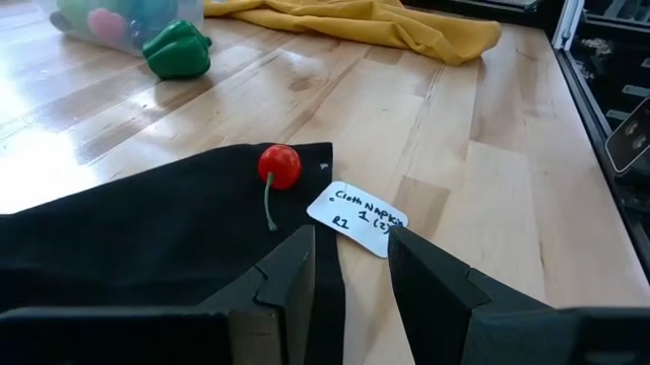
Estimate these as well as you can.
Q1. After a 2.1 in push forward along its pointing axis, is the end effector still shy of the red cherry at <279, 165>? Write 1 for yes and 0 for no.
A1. 1

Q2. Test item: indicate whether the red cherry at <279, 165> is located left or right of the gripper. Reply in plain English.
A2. Looks like left.

